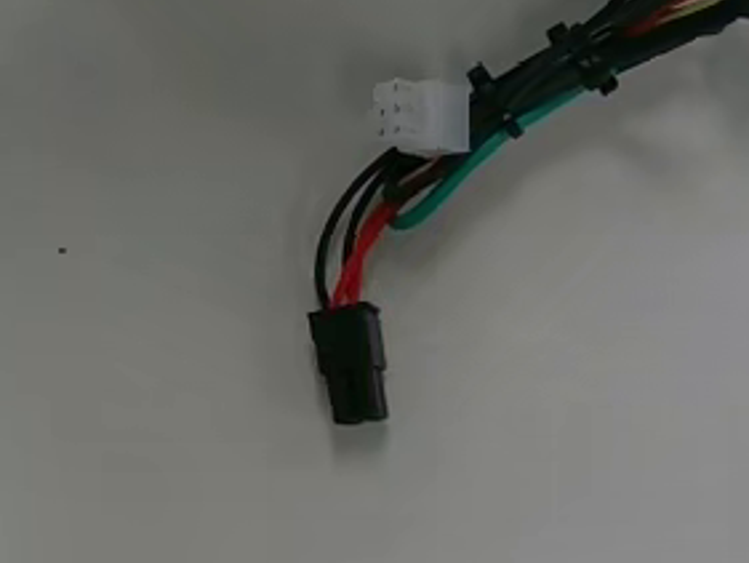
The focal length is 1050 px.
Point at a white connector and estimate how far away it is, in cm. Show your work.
Pixel: (427, 118)
Opposite edges: (421, 81), (421, 153)
Apparent size = 153 - 81 = 72 px
Real size ≈ 1.5 cm
Distance from the camera = focal length * real size / apparent size = 1050 * 1.5 / 72 = 21.9 cm
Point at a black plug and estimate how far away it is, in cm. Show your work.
Pixel: (353, 356)
Opposite edges: (343, 307), (359, 423)
Apparent size = sqrt((359 - 343)^2 + (423 - 307)^2) = 117 px
Real size ≈ 2.6 cm
Distance from the camera = focal length * real size / apparent size = 1050 * 2.6 / 117 = 23.3 cm
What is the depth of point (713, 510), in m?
0.230
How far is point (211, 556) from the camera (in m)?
0.237
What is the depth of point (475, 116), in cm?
23.1
